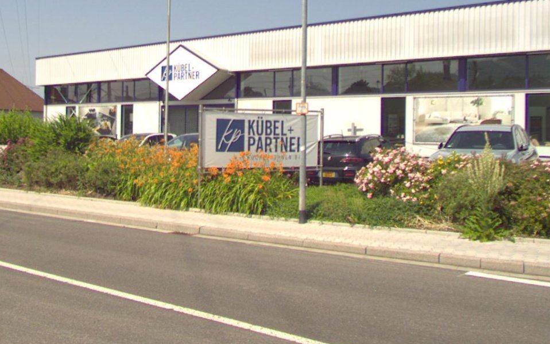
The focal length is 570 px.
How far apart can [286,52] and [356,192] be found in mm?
19227

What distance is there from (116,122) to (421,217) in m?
30.6

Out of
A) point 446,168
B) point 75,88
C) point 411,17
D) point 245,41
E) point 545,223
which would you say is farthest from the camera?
point 75,88

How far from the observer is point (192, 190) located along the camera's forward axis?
12109 millimetres

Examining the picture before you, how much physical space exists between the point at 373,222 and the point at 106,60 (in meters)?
31.2

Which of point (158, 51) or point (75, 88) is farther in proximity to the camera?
point (75, 88)

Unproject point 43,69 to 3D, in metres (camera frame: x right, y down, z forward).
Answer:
(-17.67, -7.50, 41.30)

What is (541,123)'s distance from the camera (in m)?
30.7

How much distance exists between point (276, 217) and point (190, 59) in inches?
902

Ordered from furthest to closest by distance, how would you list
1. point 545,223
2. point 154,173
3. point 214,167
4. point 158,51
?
point 158,51 > point 154,173 > point 214,167 > point 545,223

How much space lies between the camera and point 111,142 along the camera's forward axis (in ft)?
54.4

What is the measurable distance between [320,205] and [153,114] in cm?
2676

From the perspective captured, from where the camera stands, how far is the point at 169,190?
41.1 ft

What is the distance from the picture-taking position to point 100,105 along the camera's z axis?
38.8 metres

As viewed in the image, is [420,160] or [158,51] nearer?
[420,160]

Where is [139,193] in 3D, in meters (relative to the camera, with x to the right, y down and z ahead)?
(-3.23, 0.52, 13.47)

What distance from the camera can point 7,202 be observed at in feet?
43.2

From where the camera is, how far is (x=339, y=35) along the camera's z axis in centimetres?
2888

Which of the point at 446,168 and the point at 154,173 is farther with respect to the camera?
the point at 154,173

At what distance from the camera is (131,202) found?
1302 cm

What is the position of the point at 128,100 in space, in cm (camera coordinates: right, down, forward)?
(-1082, -510, 4125)

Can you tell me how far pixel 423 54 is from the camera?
2684 cm

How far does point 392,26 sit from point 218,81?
10.3 metres
